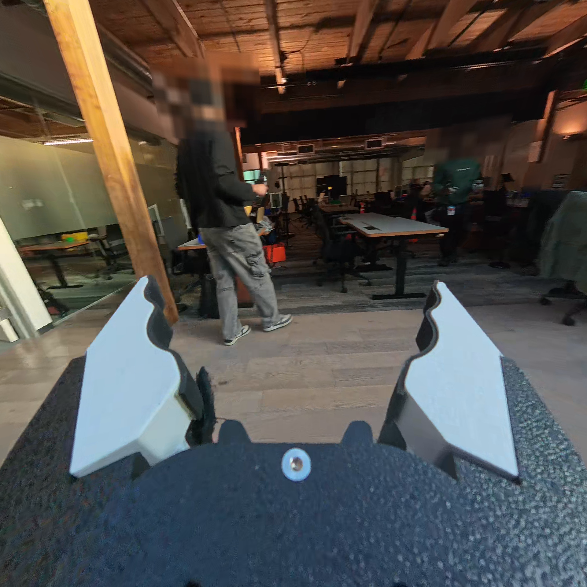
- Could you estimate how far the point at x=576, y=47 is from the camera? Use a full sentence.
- The range from the camera to the point at x=576, y=47 is 4.21 meters.
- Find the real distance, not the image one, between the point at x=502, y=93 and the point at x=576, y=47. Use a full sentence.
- In the real scene, the point at x=502, y=93 and the point at x=576, y=47 are separated by 1.07 meters, point to point.
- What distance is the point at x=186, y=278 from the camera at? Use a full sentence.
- The range from the camera to the point at x=186, y=278 is 3.96 meters.
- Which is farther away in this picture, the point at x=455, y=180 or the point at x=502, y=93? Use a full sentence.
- Between the point at x=455, y=180 and the point at x=502, y=93, the object deeper in the scene is the point at x=502, y=93.
